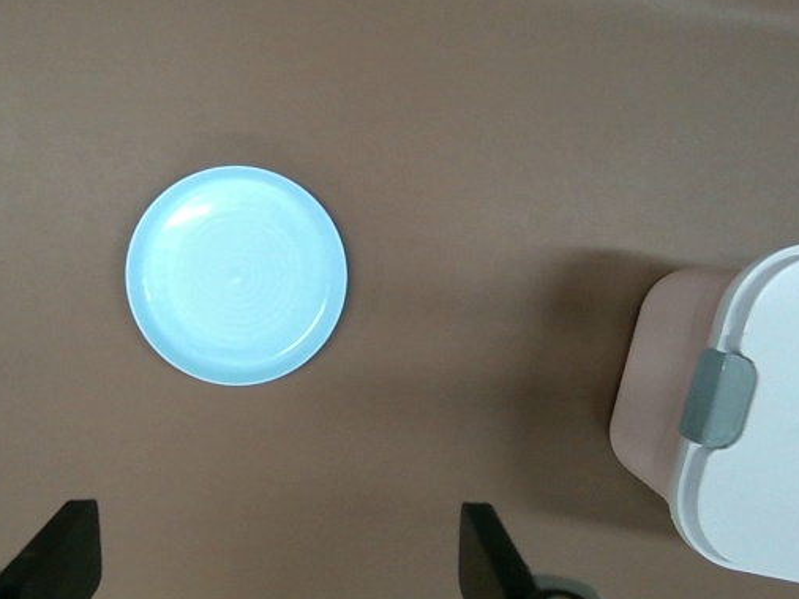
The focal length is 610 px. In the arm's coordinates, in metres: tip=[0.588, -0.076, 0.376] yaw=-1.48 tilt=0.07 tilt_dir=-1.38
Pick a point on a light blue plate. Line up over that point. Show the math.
Light blue plate: at (237, 267)
Going straight down, the gripper lands at: (275, 342)
Offset right in the picture ≈ -0.031 m
Offset up in the picture ≈ 0.067 m
Picture right, in the arm's axes = (cos(yaw), sin(yaw)) = (cos(-1.48), sin(-1.48)) = (0.091, -0.996)
Picture up, in the arm's axes = (-sin(yaw), cos(yaw)) = (0.996, 0.091)
Move = offset right × picture right + offset up × picture up = -0.031 × (0.091, -0.996) + 0.067 × (0.996, 0.091) = (0.064, 0.037) m
Target = tip + move = (0.588, -0.076) + (0.064, 0.037) = (0.652, -0.039) m
Length of the move = √(0.064² + 0.037²) = 0.074 m
Lined up before moving (within 0.02 m)? 0.074 ≥ 0.02, so no
